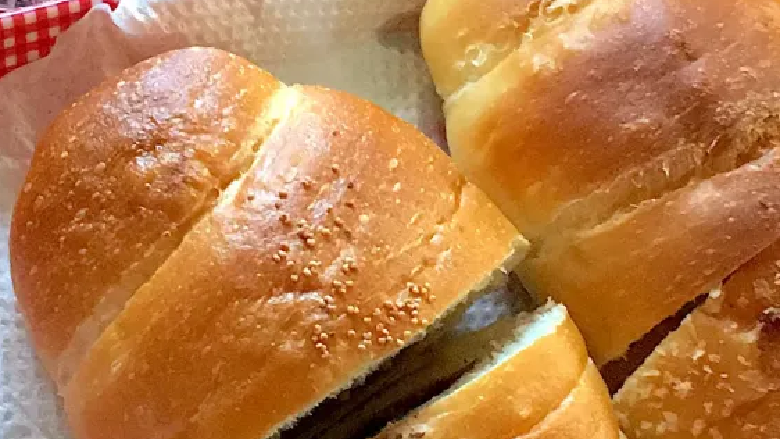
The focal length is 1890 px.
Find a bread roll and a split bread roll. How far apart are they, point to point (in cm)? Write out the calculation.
Bread roll: pixel (231, 261), depth: about 30.6 cm
Split bread roll: pixel (777, 264), depth: about 32.9 cm
Gap in the image plane: about 9.3 cm
Depth gap = 32.9 - 30.6 = 2.3 cm
Total distance = sqrt(gap in the image plane^2 + depth gap^2) = sqrt(9.3^2 + 2.3^2) = 9.6 cm
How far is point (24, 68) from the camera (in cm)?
33.6
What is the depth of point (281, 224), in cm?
30.9
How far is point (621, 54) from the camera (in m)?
0.34
